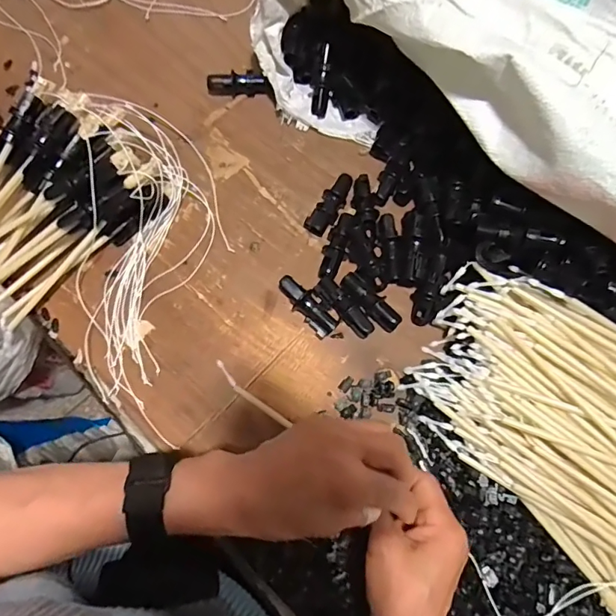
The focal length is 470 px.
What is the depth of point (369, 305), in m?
0.432
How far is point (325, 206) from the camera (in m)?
0.462
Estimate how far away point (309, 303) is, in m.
0.428
